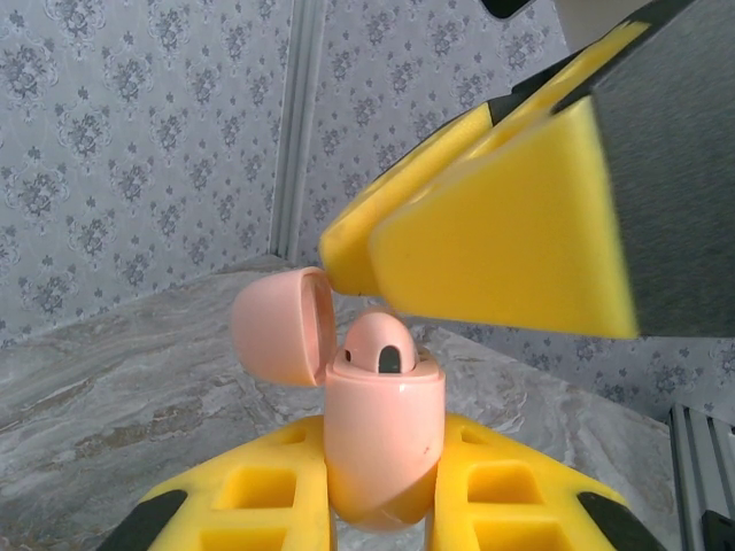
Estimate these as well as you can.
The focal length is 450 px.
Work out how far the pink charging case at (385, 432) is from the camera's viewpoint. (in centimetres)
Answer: 6.6 centimetres.
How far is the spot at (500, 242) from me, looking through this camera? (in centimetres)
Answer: 6.8 centimetres.
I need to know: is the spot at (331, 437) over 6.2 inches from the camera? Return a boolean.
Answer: False
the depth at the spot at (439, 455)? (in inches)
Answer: 2.8 inches.
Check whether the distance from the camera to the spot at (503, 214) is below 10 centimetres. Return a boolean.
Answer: True
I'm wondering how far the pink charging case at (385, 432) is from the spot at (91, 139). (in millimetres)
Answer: 613 millimetres.
